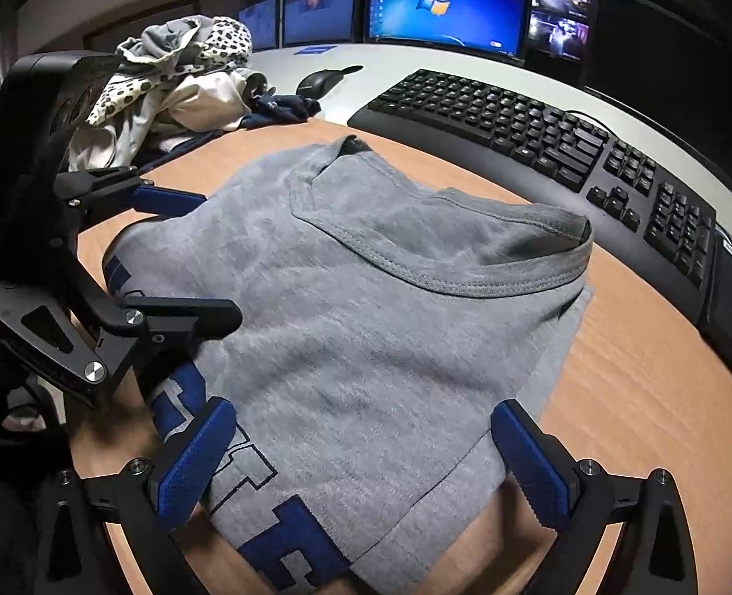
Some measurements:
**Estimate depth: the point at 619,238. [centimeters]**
About 18.8 cm.

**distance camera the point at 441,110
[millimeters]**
I'd say 296 mm.

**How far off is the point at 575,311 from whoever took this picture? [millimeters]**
135 mm or so.

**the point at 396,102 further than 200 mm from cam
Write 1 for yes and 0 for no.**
1

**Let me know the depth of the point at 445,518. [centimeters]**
Somewhere near 7.9 cm.

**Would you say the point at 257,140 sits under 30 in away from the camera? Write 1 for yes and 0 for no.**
1

